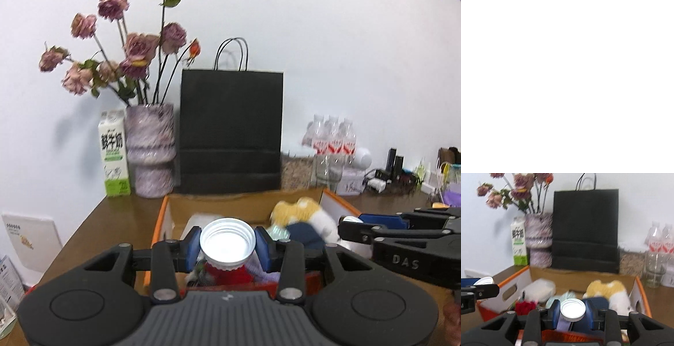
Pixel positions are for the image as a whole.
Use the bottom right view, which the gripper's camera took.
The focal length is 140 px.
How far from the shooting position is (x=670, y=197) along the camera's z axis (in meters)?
0.447

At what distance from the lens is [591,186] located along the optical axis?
0.564m

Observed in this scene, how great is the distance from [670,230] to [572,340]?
572 mm

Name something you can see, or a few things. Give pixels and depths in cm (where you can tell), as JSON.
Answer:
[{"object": "glass", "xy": [653, 275]}, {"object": "black paper bag", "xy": [586, 229], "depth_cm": 51.3}, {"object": "milk carton", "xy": [519, 244], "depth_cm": 65.2}, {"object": "yellow-and-white plush toy", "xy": [608, 290], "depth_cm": 33.3}, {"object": "smaller white cap", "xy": [572, 308], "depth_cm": 13.2}, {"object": "clear plastic case", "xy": [539, 288]}]

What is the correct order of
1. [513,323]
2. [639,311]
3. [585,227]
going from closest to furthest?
[513,323], [639,311], [585,227]

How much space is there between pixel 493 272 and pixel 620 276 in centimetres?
88.4

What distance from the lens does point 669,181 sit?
425 mm

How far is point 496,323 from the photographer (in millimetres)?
73

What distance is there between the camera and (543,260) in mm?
623

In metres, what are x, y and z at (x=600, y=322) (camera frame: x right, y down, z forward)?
(0.023, 0.043, 0.090)

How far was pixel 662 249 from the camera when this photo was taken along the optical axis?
0.478 metres

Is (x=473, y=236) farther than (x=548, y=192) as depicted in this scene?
Yes

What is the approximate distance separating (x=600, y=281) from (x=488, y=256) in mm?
831

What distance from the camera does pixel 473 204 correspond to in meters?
0.836

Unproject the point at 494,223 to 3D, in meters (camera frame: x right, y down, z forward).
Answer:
(-0.471, -0.238, 0.807)

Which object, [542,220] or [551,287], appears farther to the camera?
[542,220]

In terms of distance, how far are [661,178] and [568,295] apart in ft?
1.985

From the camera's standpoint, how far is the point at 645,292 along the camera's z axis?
406 millimetres
